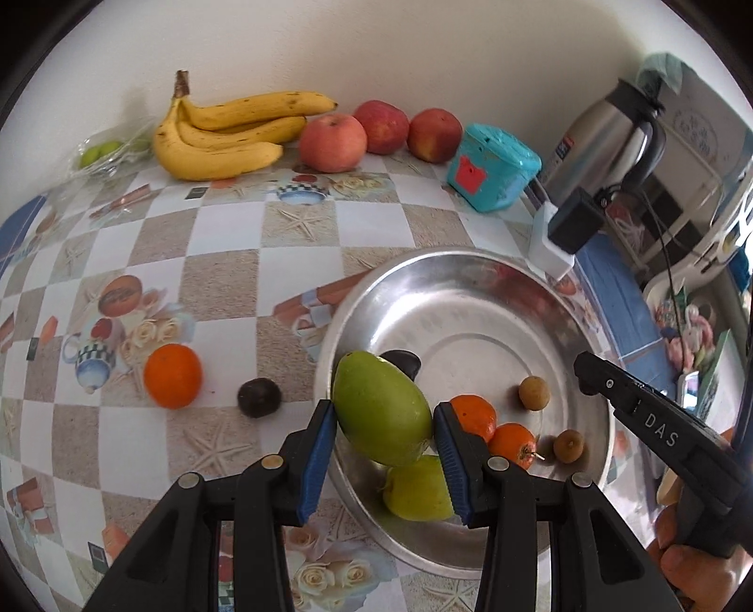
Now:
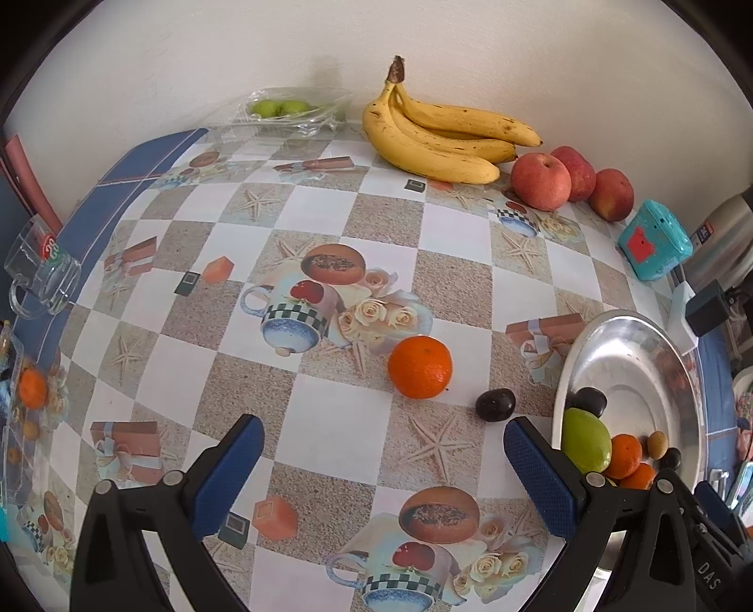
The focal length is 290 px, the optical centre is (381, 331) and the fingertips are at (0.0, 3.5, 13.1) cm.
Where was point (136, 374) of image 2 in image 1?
[17, 440]
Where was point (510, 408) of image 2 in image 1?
[266, 397]
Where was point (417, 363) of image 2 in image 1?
[158, 374]
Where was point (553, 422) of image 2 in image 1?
[314, 401]
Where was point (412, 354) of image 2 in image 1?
[154, 366]
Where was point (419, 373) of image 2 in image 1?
[161, 382]
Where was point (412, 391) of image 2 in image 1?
[165, 402]
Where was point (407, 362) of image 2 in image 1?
[153, 375]
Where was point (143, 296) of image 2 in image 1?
[11, 369]
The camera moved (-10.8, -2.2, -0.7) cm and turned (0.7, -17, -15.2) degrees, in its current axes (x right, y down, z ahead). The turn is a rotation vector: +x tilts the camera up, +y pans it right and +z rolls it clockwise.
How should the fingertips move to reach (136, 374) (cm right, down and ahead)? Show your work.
Same point in image 1: (17, 440)
Lens distortion: too large to triangulate
Depth by eye ≈ 17.5 cm
Right of the camera ≈ -20.4 cm
Down from the camera ≈ 3.6 cm
Offset = (right, down, depth) - fingertips = (-20.4, 3.6, 17.5) - (0.0, 3.5, 13.1) = (-20.4, 0.1, 4.4) cm
Between the fingers? no
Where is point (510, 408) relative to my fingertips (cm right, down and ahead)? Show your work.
Same point in image 1: (266, 397)
Lens distortion: too large to triangulate
Depth by eye ≈ 16.7 cm
Right of the camera ≈ 8.2 cm
Down from the camera ≈ 4.9 cm
Offset = (right, down, depth) - fingertips = (8.2, 4.9, 16.7) - (0.0, 3.5, 13.1) = (8.2, 1.4, 3.6) cm
Between the fingers? no
